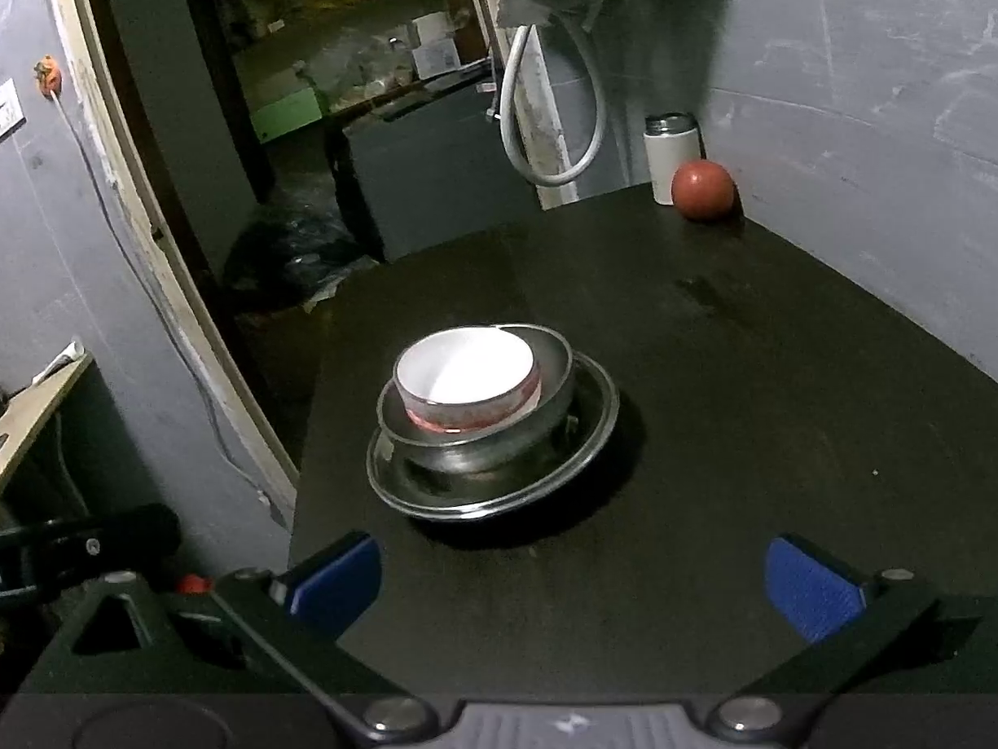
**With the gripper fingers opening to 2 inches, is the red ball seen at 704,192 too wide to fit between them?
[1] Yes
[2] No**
1

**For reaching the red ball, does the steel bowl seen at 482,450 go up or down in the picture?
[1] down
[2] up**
2

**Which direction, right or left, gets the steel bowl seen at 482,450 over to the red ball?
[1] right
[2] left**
1

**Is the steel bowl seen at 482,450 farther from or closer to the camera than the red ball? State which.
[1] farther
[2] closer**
2

